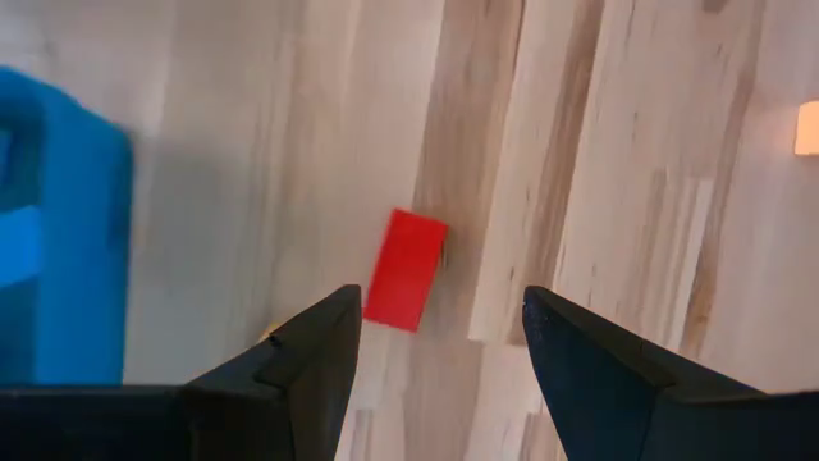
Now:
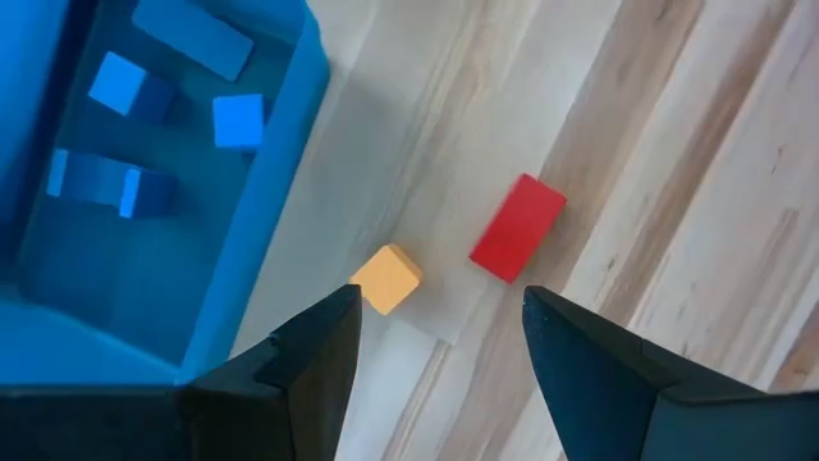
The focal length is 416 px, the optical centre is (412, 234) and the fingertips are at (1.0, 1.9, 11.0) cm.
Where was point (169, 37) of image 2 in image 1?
out of view
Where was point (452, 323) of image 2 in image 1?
[368, 388]
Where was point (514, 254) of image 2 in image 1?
[410, 298]
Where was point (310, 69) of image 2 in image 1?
[96, 147]
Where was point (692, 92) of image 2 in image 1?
[543, 75]
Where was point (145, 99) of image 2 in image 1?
out of view
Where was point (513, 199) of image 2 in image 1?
[392, 237]
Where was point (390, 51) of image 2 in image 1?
[201, 103]
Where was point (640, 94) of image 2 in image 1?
[491, 91]
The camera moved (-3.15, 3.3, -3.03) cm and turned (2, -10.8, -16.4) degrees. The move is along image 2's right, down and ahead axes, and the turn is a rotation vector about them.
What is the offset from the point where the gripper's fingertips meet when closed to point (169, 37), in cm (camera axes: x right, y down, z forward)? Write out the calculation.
Match in image 1: out of view, so can't triangulate
Estimated depth ~ 25.3 cm
Right of the camera ~ -15.0 cm
Down from the camera ~ -12.1 cm
From the fingertips = (right, down, depth) - fingertips = (-15.0, -12.1, 25.3) - (1.0, 1.9, 11.0) = (-16.0, -14.0, 14.3) cm
Between the fingers? no
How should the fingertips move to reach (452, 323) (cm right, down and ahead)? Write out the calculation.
Match in image 1: (368, 388)
Lens distortion: small
With the camera's turn undone = (368, 388) rotated by (-2, 10.8, 16.4) degrees = (402, 395)
Shift in y = 395 - 323 = 72 px
Pixels from centre = 395 - 234 = 161 px
Depth = (focal length * move down - pixels from centre * move ahead) / shift = (416 * 3.3 - 161 * (-3.03)) / 72 = (1372.8 - (-487.83)) / 72 = 1860.63 / 72 = 25.8 cm
Right of the camera = (x - centre x) * depth / focal length = (452 - 412) * 25.8 / 416 = 2.5 cm
Down from the camera = (y - centre y) * depth / focal length = (323 - 234) * 25.8 / 416 = 5.5 cm
From the fingertips = (right, down, depth) - fingertips = (2.5, 5.5, 25.8) - (1.0, 1.9, 11.0) = (1.5, 3.6, 14.8) cm
Between the fingers? no
